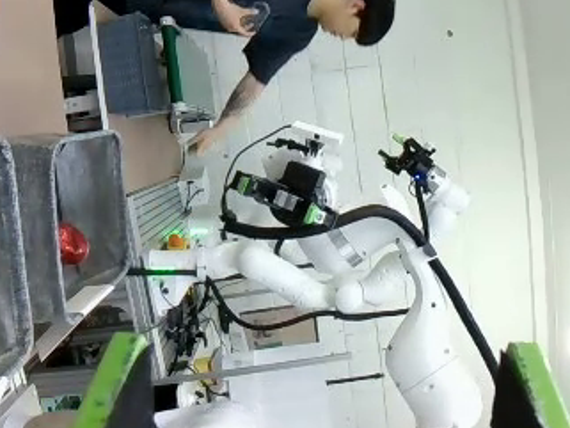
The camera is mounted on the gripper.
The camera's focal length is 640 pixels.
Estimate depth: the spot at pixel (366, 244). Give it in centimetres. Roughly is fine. 103cm
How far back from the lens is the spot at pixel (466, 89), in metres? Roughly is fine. 3.61m
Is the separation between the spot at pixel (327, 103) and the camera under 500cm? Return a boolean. true
